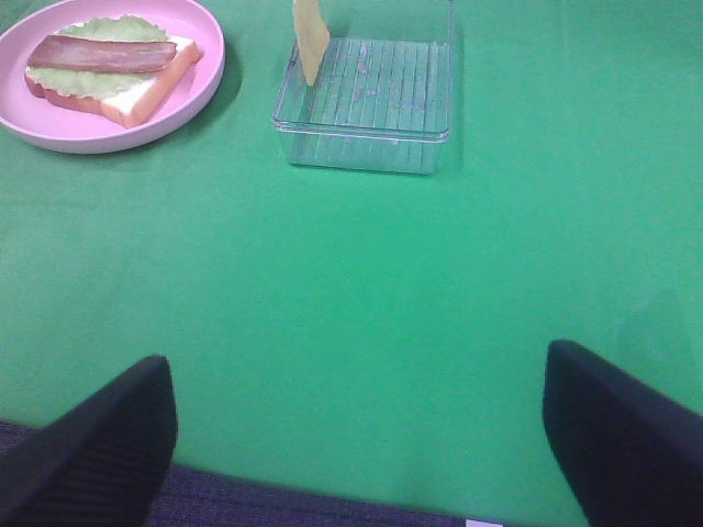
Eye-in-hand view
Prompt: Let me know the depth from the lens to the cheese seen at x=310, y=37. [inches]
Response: 19.2 inches

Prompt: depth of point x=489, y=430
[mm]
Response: 325 millimetres

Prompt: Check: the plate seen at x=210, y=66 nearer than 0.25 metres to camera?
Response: Nope

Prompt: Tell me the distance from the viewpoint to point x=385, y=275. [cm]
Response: 38.7 centimetres

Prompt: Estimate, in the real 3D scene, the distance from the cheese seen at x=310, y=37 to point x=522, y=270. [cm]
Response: 27.4 centimetres

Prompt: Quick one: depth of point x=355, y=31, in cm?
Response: 54.8 centimetres

